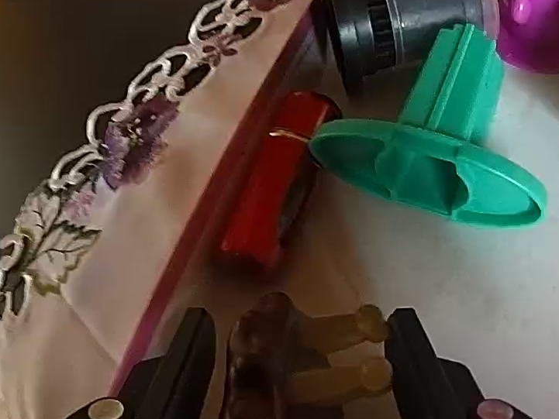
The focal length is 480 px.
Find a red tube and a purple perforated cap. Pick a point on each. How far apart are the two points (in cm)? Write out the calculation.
Red tube: pixel (275, 187), depth ≈ 15.9 cm
Purple perforated cap: pixel (539, 9), depth ≈ 16.2 cm
Difference in the image plane ≈ 12.5 cm
Depth difference = 16.2 − 15.9 = 0.3 cm
Straight-line distance = √(difference in the image plane² + depth difference²) = √(12.5² + 0.3²) = 12.5 cm
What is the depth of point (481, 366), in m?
0.13
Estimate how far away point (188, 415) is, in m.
0.08
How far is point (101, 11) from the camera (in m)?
0.36
